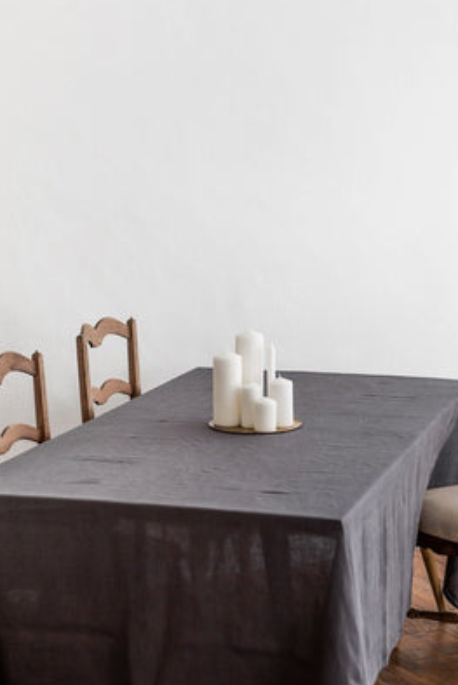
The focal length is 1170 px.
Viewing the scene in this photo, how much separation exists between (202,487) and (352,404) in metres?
1.01

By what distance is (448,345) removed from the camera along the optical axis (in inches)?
183

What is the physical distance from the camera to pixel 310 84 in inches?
170

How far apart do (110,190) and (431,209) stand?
1.30m

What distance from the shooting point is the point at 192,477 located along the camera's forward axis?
2.61 meters

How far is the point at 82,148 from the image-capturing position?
4000 mm

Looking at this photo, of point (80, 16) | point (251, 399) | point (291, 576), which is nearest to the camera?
point (291, 576)

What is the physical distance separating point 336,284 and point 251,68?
0.86 metres

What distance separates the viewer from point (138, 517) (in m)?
2.38

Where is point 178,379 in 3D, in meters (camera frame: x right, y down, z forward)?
(-0.16, 0.12, 3.82)

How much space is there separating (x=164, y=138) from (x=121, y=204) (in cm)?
28

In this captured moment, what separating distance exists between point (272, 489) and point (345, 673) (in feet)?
1.44

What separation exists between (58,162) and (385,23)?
4.51 feet

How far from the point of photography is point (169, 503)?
7.79 feet

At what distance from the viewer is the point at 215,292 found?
426 cm

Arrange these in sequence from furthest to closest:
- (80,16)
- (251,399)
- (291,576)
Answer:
(80,16) > (251,399) > (291,576)

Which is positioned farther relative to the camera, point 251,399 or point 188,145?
point 188,145

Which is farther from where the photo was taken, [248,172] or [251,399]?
[248,172]

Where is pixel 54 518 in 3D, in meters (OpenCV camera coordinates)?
(-0.36, 0.37, 2.44)

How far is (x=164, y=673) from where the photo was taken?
94.6 inches

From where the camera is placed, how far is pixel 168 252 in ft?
13.7

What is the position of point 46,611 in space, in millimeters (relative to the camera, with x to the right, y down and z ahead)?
(-387, 570, 2468)

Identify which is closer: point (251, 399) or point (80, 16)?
point (251, 399)
